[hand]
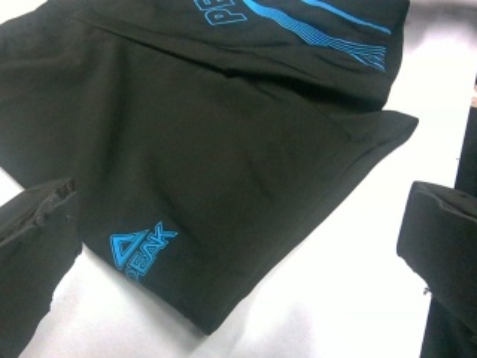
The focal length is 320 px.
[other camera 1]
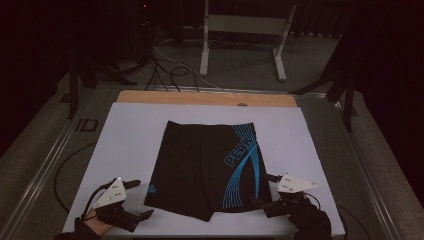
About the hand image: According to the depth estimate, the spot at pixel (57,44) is 0.268 m from the camera.
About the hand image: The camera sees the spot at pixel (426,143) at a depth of 0.238 m.
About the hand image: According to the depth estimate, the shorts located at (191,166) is 0.195 m from the camera.
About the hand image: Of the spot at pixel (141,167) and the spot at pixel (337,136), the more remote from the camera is the spot at pixel (337,136).
